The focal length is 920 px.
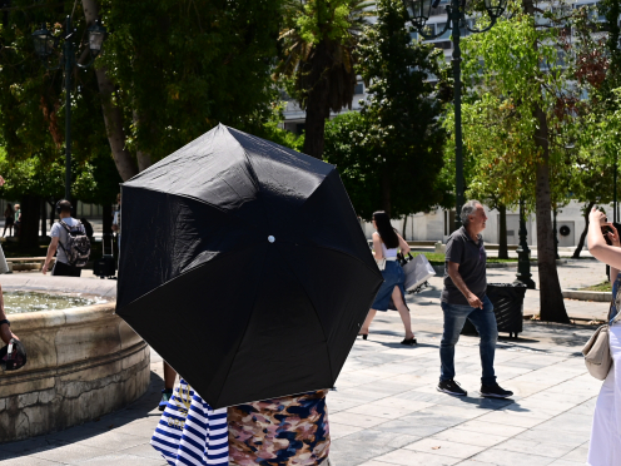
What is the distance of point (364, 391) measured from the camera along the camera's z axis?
925cm

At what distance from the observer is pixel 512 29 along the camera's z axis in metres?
15.4

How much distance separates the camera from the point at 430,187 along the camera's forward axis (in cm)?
3768

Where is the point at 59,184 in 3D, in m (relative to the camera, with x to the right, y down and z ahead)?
(-8.83, -1.70, 31.69)

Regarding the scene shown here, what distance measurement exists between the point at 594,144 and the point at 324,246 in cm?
1588

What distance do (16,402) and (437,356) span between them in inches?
249

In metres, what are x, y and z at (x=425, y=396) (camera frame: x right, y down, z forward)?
(1.10, 1.59, 9.12)

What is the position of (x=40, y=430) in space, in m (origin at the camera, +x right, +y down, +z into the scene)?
(-2.05, 1.50, 6.84)

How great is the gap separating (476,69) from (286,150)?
47.2 feet

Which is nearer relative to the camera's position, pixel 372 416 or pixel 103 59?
pixel 372 416

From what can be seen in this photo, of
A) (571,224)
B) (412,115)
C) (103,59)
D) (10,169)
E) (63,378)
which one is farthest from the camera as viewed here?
(571,224)

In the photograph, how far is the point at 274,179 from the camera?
294 centimetres

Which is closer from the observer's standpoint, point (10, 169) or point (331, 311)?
point (331, 311)

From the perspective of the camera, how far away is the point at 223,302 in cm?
273

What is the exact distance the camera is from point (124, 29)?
17901 millimetres

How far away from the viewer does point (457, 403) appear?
8809 mm

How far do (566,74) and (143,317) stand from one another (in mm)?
15137

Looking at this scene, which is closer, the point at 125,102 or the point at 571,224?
the point at 125,102

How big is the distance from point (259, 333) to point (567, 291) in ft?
65.5

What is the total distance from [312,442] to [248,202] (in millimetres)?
865

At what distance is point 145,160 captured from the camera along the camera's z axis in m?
20.3

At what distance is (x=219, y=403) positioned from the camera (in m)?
2.75

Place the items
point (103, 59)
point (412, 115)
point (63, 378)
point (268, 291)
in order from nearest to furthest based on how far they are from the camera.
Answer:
point (268, 291) < point (63, 378) < point (103, 59) < point (412, 115)
